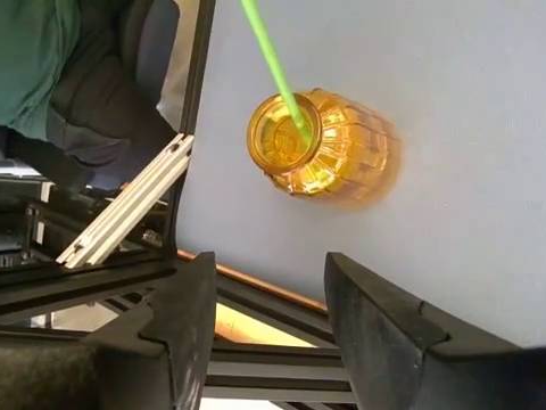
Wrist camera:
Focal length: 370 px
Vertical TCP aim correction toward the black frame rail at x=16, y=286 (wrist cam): down
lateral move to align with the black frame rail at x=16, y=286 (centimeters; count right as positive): -14.5
